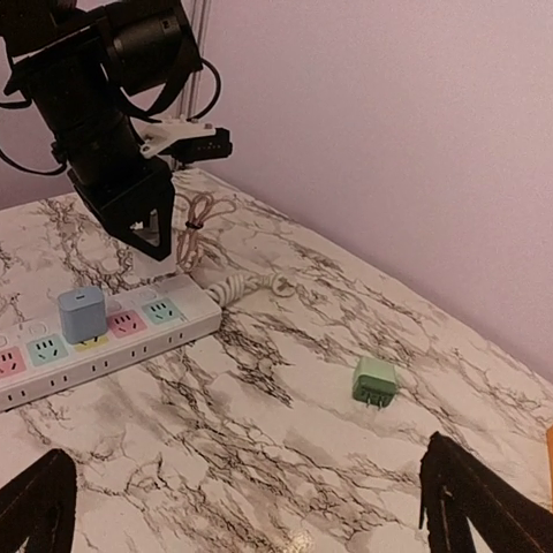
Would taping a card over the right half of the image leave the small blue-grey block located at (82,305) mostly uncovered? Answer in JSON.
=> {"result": "yes"}
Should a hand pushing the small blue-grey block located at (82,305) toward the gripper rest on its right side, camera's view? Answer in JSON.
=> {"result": "no"}
